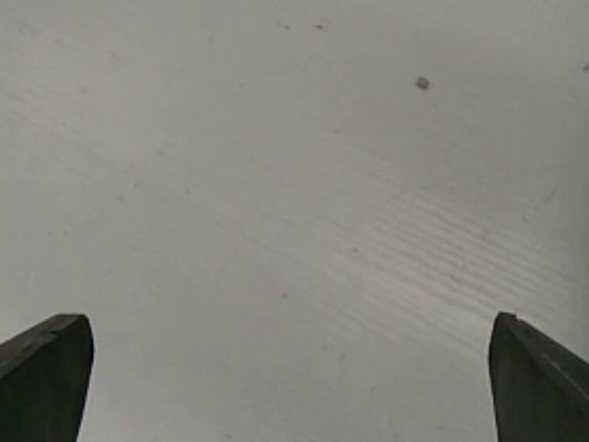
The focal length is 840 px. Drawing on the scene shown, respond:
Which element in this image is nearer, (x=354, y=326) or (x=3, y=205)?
(x=354, y=326)

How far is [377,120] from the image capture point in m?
0.379

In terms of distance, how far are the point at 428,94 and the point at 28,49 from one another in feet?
0.645

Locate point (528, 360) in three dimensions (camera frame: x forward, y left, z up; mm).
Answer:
(121, -34, -21)

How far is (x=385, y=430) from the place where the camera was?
1.179 feet

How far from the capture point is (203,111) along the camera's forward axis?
394 mm

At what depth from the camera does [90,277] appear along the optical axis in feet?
1.289

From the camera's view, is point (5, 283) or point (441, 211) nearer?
point (441, 211)

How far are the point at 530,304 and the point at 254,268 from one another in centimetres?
12.3

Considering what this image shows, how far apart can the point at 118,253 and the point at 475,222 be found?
165 millimetres

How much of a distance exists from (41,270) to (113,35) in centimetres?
11.9

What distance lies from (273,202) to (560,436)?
0.283 m

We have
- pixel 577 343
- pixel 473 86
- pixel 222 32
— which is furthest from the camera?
pixel 222 32

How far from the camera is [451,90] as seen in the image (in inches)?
14.76

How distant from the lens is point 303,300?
0.374 m

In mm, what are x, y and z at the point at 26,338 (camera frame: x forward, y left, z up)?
(132, 42, -19)

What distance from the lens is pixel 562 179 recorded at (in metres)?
0.361

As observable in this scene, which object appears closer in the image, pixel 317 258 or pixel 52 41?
pixel 317 258

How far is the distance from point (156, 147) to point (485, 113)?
0.502 ft

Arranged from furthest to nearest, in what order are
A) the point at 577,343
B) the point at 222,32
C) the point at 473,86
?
the point at 222,32 > the point at 473,86 > the point at 577,343

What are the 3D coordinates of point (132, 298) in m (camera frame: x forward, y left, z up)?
(0.388, 0.074, -0.036)

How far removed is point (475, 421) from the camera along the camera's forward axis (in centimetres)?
35.3

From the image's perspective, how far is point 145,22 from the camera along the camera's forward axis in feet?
1.332
